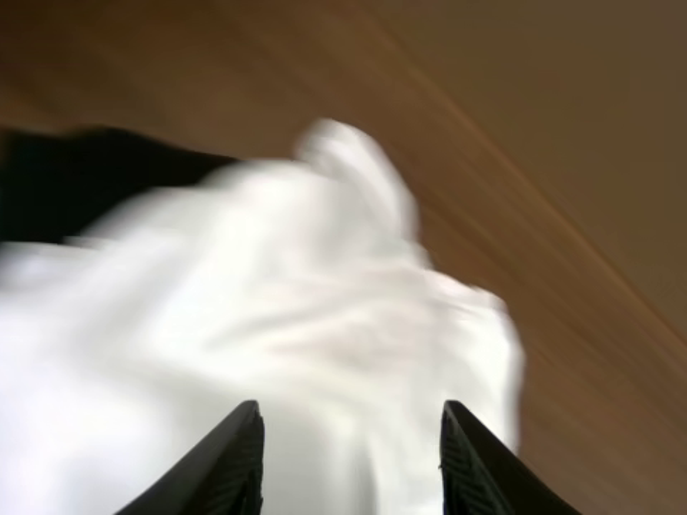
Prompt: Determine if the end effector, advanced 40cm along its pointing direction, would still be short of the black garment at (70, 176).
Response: No.

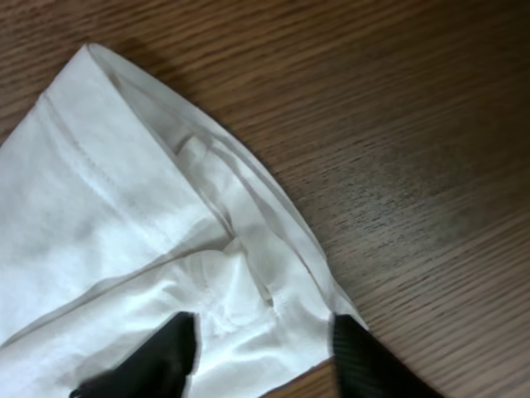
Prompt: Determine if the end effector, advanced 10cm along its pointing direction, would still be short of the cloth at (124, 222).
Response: No.

